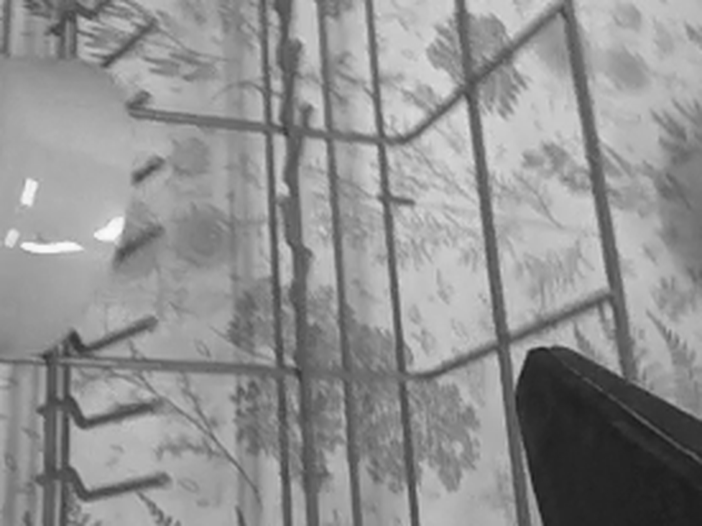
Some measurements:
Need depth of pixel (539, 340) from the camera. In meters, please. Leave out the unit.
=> 0.555
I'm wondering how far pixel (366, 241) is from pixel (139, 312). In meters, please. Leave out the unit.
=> 0.120
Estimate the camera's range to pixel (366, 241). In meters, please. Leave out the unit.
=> 0.530
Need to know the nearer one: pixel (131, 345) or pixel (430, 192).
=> pixel (131, 345)
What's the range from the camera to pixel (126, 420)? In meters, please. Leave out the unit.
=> 0.451
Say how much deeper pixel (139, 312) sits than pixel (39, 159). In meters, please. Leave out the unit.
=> 0.125
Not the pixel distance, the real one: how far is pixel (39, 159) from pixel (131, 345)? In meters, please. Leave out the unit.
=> 0.137
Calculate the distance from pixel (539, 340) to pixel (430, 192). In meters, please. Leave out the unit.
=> 0.090
